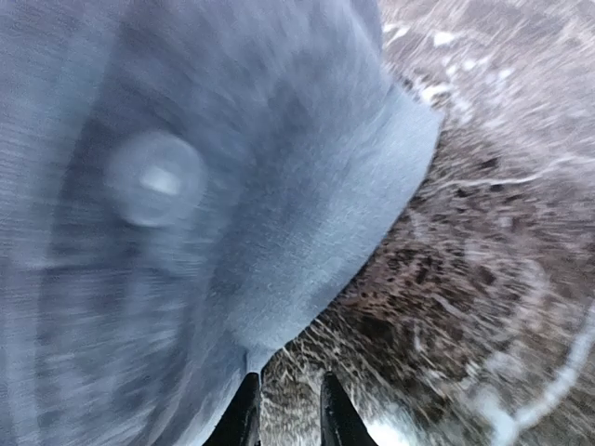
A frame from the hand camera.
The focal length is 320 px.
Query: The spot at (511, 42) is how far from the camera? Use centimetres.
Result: About 8.6 centimetres
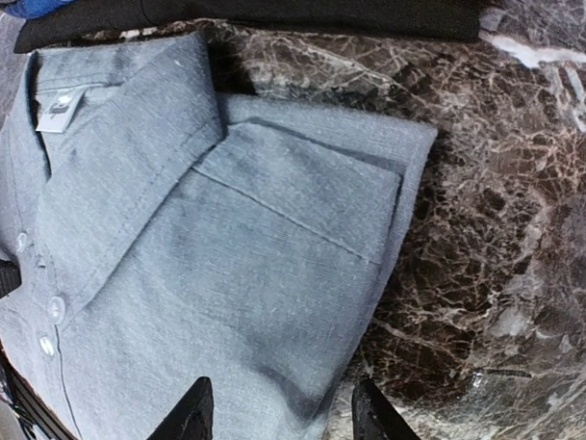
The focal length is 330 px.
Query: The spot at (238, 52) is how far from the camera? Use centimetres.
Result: About 11.2 centimetres
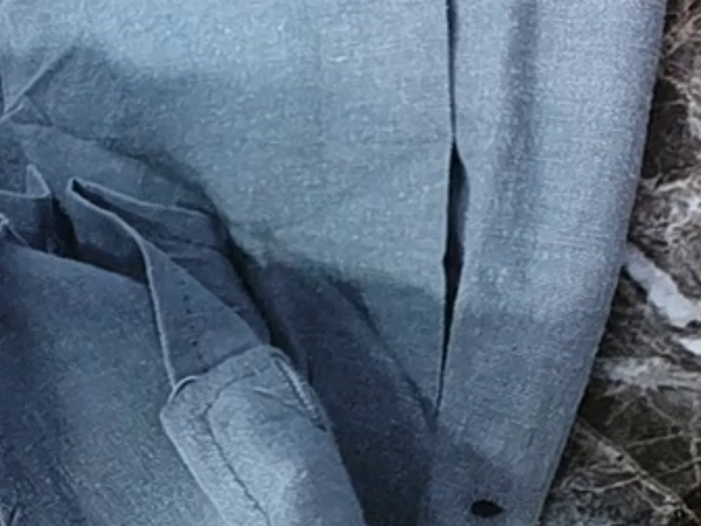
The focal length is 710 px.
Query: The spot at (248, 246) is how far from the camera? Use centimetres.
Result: About 15.1 centimetres
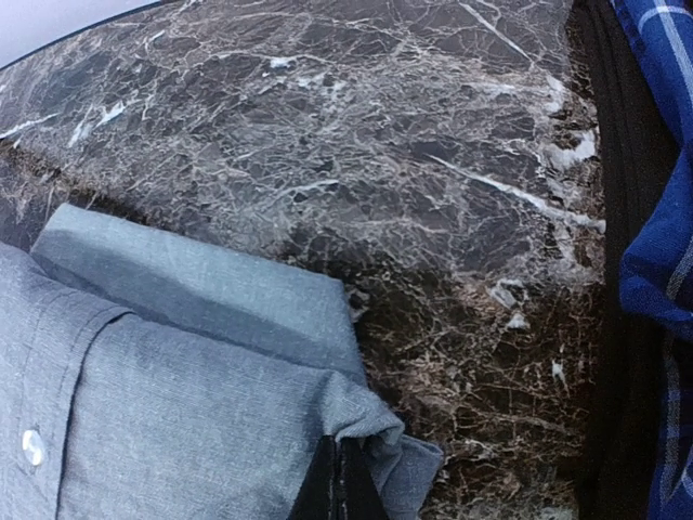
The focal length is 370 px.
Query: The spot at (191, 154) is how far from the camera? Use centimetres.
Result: About 14.3 centimetres
